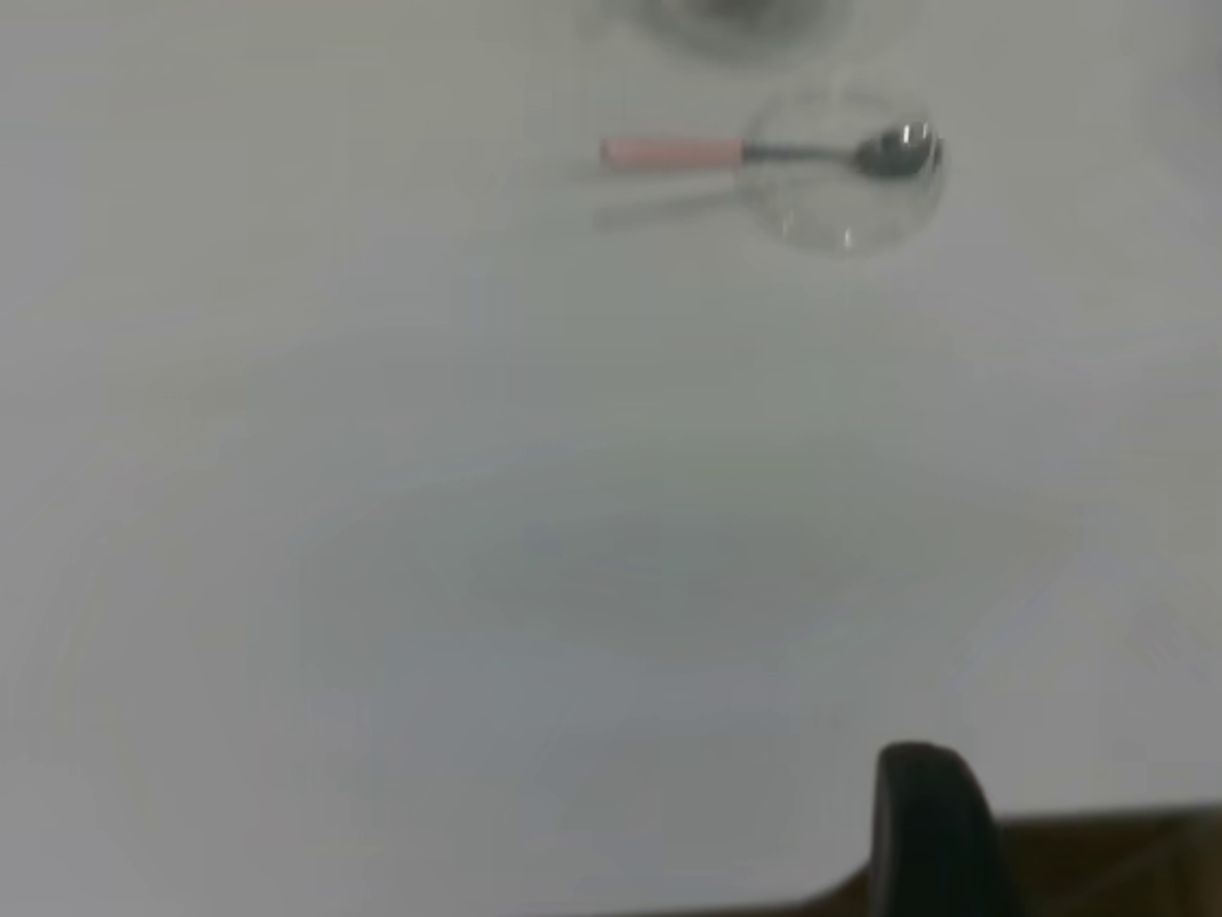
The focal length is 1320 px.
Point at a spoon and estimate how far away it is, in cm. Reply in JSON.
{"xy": [894, 152], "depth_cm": 56.2}
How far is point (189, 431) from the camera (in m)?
0.523
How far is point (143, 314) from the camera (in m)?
0.545
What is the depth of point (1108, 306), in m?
0.536
